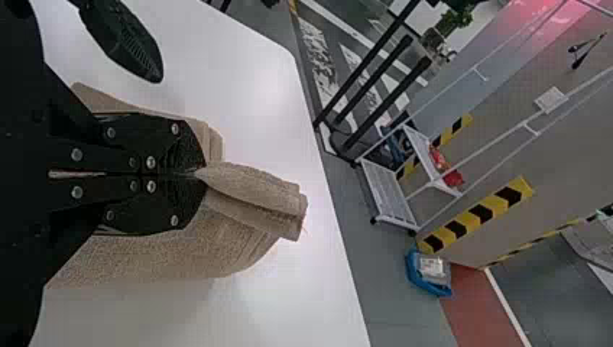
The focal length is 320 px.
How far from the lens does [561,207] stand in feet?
6.437

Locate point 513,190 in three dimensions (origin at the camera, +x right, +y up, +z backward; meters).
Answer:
(1.174, -0.104, -1.804)

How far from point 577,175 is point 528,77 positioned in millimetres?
648

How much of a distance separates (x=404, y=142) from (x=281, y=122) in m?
2.230

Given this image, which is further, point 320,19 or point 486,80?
point 320,19

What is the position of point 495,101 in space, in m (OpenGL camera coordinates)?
(1.211, 0.463, -2.052)

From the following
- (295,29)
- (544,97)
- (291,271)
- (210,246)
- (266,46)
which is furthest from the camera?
(295,29)

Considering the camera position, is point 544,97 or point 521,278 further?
point 521,278

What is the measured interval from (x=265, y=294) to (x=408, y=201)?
215.7 centimetres

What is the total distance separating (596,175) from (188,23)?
2.196 metres

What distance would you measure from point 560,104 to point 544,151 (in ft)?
0.879

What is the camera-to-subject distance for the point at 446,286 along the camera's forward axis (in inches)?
76.62

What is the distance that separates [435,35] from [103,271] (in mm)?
11246

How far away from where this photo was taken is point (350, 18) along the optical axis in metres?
6.272

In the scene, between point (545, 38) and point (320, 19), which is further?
point (320, 19)

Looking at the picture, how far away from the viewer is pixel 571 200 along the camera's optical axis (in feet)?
6.295

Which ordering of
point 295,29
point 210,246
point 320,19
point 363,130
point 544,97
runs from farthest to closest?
point 320,19
point 295,29
point 363,130
point 544,97
point 210,246

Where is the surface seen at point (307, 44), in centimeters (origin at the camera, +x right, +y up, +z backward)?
(-4.7, 149.9, -366.5)

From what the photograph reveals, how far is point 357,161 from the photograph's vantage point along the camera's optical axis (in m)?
2.387

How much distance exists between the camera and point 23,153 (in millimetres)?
101

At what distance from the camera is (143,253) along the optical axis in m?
0.281

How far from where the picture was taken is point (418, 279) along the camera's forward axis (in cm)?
189.5

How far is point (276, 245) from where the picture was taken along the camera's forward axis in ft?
1.381
